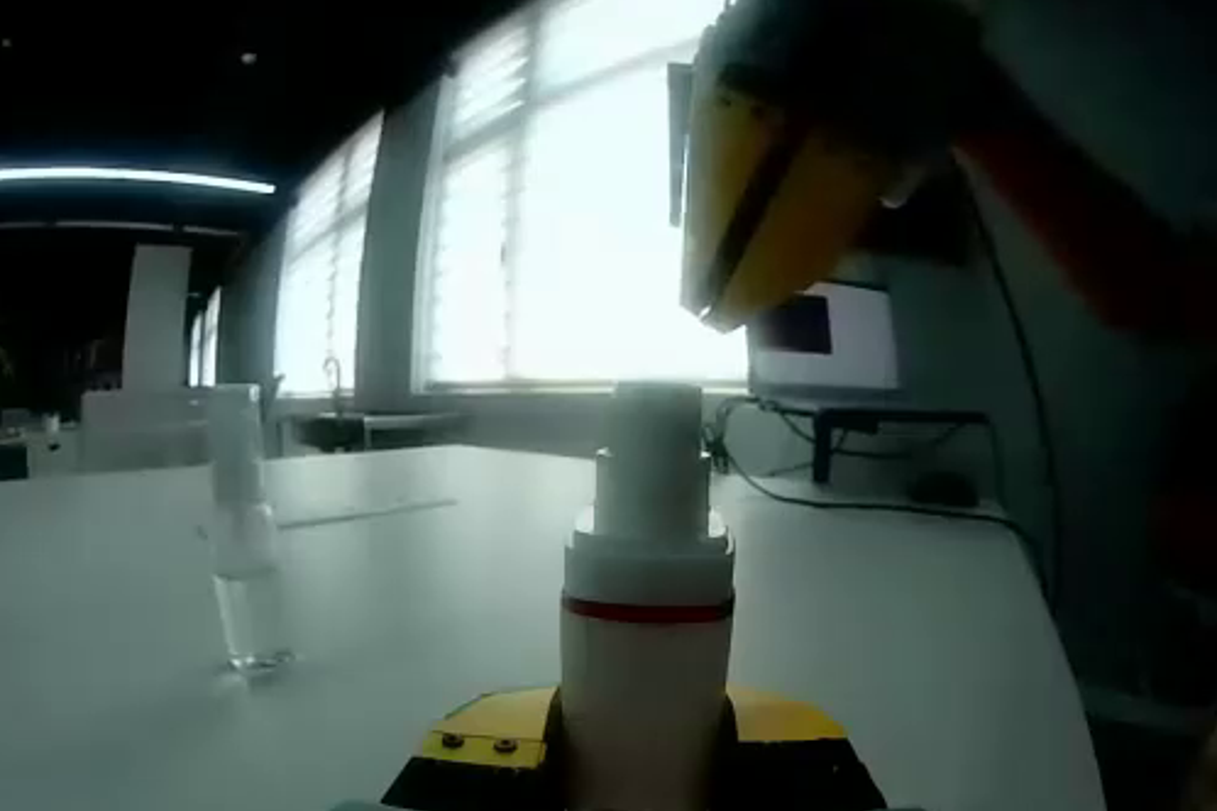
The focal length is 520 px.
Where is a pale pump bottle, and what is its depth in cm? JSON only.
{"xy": [651, 558], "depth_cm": 8.1}
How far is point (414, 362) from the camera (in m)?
2.189
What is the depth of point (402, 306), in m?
2.234
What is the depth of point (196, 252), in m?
3.334
